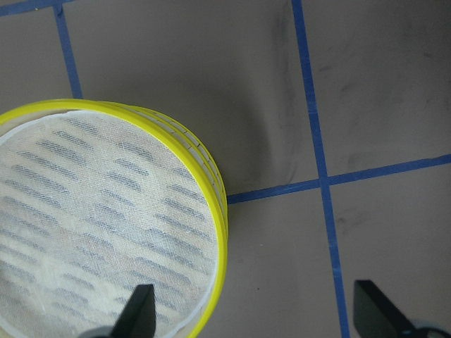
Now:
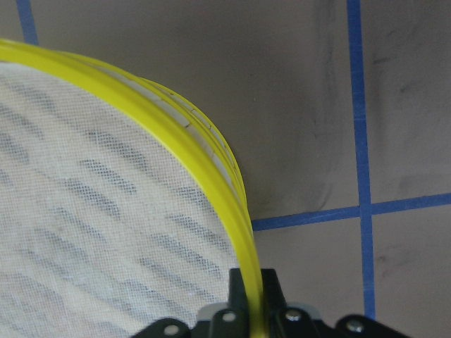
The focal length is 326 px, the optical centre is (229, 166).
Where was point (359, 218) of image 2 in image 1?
[319, 188]
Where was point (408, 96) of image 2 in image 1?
[347, 94]
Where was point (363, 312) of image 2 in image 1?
[330, 265]
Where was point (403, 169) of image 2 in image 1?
[350, 148]
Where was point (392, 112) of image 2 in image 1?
[336, 106]
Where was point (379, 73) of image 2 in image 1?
[324, 78]
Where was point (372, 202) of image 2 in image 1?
[328, 175]
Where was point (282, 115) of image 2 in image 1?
[255, 113]
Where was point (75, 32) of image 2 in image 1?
[102, 61]
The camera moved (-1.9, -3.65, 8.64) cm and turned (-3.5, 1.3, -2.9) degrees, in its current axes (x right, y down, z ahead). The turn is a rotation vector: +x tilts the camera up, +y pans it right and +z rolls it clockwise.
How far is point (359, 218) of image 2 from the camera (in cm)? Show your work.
In image 1: (319, 188)
Lens distortion: small
With the camera's turn undone = (319, 188) rotated by (3.5, -1.3, 2.9) degrees = (310, 172)
Parallax in x = 310 - 359 = -49 px
Pixels from centre = 310 - 229 = 81 px
Depth = (focal length * move right - pixels from centre * move ahead) / parallax = (326 * (-1.9) - 81 * 8.64) / (-49) = (-619.4 - 699.84) / (-49) = -1319.24 / (-49) = 26.9 cm
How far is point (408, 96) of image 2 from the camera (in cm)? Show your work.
In image 1: (347, 94)
Lens distortion: small
With the camera's turn undone = (347, 94) rotated by (3.5, -1.3, 2.9) degrees = (344, 79)
Parallax in x = 344 - 408 = -64 px
Pixels from centre = 344 - 229 = 115 px
Depth = (focal length * move right - pixels from centre * move ahead) / parallax = (326 * (-1.9) - 115 * 8.64) / (-64) = (-619.4 - 993.6) / (-64) = -1613 / (-64) = 25.2 cm
